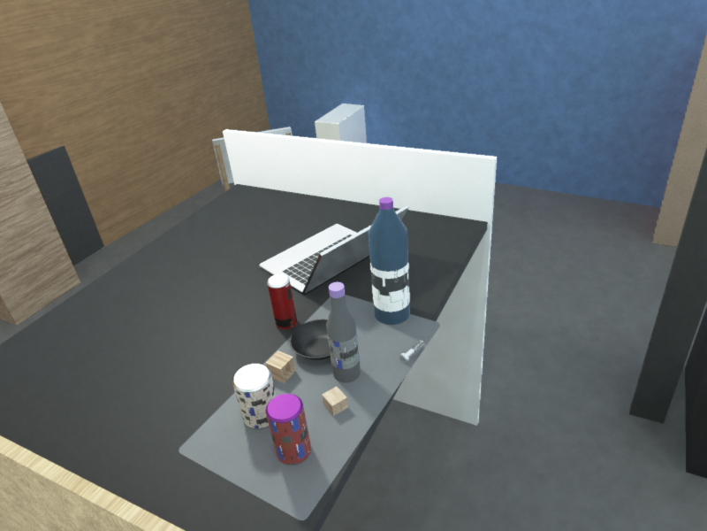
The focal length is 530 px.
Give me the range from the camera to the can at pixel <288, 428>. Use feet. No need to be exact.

3

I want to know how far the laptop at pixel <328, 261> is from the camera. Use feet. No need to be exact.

4

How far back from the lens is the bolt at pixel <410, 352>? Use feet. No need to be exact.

4

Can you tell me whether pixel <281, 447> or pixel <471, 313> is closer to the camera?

pixel <281, 447>

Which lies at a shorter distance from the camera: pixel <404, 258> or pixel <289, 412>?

pixel <289, 412>

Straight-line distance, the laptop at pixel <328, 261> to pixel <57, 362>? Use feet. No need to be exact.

2

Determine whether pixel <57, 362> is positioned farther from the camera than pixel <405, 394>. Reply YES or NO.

NO

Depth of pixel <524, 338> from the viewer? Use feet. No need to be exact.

8

